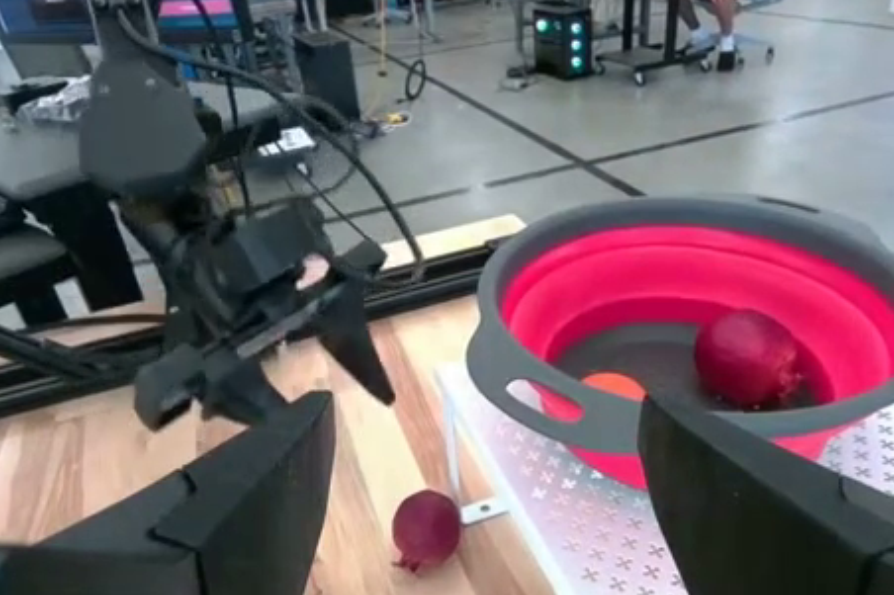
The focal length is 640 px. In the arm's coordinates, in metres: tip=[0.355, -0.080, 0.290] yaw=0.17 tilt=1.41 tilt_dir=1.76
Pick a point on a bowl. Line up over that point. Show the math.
Bowl: at (841, 275)
Spot straight below the gripper: below the picture
Gap right in the picture ~ 0.191 m
Gap up in the picture ~ 0.207 m
Picture right, in the arm's axes = (cos(yaw), sin(yaw)) = (cos(0.17), sin(0.17)) = (0.986, 0.169)
Picture up, in the arm's axes = (-sin(yaw), cos(yaw)) = (-0.169, 0.986)
Move = gap right * picture right + gap up * picture up = 0.191 * (0.986, 0.169) + 0.207 * (-0.169, 0.986) = (0.153, 0.236) m
Target = tip + move = (0.355, -0.080) + (0.153, 0.236) = (0.508, 0.156) m
Length of the move = sqrt(0.153**2 + 0.236**2) = 0.281 m
Lined up already (within 0.02 m)? 0.281 >= 0.02, so no
